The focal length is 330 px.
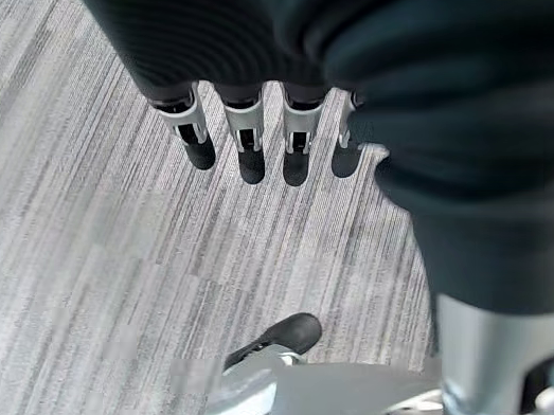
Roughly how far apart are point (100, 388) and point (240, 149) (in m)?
0.531

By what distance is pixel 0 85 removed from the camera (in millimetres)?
636

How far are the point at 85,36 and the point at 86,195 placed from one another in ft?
1.049

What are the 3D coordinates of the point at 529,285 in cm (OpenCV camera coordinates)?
(4.3, 1.3, 5.5)

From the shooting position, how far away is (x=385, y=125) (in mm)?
58

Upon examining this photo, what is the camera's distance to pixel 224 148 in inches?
24.30

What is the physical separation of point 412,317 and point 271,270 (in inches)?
9.87

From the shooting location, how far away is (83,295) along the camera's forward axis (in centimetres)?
54.8

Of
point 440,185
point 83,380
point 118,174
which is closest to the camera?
point 440,185

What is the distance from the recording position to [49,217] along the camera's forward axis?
22.78 inches

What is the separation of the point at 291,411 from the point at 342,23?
197 millimetres

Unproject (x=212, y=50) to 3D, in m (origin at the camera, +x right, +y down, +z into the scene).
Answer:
(-0.015, -0.038, 0.082)

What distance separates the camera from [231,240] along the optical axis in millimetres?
577

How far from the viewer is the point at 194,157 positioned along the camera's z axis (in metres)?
0.182

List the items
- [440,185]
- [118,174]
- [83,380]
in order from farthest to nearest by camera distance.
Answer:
[118,174]
[83,380]
[440,185]

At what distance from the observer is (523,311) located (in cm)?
5.8

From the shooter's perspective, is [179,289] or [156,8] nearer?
[156,8]

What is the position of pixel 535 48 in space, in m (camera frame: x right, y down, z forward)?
(0.031, -0.019, 0.041)

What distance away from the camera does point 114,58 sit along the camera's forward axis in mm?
655

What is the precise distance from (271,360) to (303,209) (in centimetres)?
32.6

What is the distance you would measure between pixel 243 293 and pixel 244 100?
0.469m

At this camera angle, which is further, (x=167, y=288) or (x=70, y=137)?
(x=70, y=137)

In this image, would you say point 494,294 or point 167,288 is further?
point 167,288
